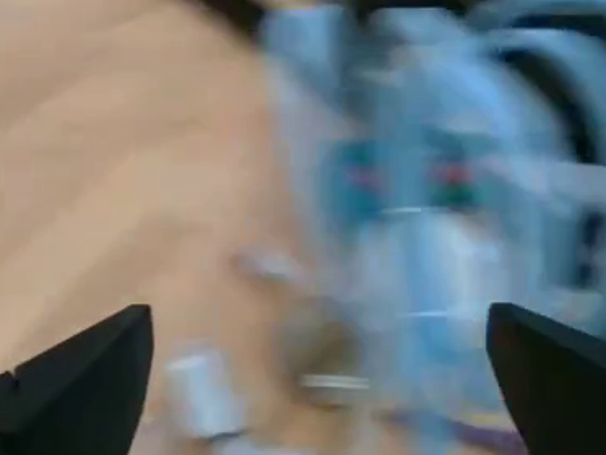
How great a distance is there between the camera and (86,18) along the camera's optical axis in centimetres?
55.9

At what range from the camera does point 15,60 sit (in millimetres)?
486

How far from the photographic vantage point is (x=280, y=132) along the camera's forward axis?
598 mm

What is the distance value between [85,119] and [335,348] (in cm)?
31.3

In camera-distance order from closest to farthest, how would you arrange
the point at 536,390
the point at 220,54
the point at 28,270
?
1. the point at 536,390
2. the point at 28,270
3. the point at 220,54

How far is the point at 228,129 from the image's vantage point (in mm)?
565

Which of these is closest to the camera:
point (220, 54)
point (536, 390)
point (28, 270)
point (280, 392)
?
point (536, 390)

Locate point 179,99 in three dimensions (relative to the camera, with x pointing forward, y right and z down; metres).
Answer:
(0.555, -0.133, -0.136)

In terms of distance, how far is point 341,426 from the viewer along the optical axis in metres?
0.439

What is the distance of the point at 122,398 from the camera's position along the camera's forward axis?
8.9cm

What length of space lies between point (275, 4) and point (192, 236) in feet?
1.338

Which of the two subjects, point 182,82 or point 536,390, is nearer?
point 536,390

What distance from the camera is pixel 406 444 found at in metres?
0.457

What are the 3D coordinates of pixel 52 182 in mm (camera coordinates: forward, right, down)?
(436, -215, -38)

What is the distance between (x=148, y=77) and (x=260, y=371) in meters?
0.332

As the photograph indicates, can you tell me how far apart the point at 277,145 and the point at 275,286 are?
7.01 inches

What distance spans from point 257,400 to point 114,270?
15.6cm

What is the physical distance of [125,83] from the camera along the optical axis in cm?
53.4

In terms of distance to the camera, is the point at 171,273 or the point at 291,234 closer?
the point at 171,273

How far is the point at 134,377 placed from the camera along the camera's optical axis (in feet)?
0.308

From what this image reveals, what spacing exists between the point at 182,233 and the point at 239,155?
0.123 m

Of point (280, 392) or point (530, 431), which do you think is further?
point (280, 392)

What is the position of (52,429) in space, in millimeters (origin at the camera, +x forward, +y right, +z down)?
(66, -33, 26)
